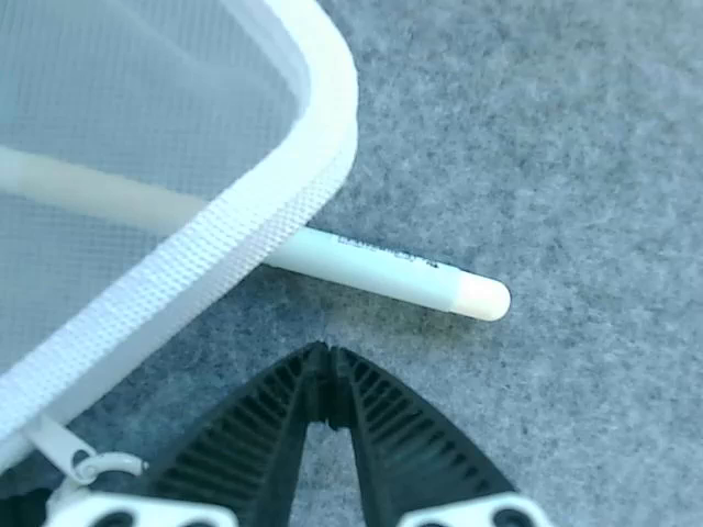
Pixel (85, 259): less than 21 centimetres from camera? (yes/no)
Yes.
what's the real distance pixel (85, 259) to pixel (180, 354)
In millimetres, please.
Taking depth into account, pixel (85, 259) and pixel (180, 354) are 35 millimetres apart.
